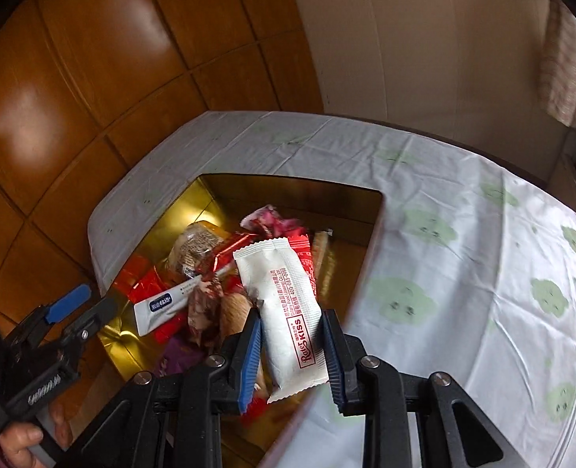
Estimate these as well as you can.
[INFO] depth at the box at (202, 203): 0.365 m
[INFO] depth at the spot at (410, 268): 0.216 m
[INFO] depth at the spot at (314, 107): 1.357 m
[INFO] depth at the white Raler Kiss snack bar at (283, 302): 0.120 m
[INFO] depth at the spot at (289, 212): 0.308 m
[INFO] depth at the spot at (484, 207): 0.232 m
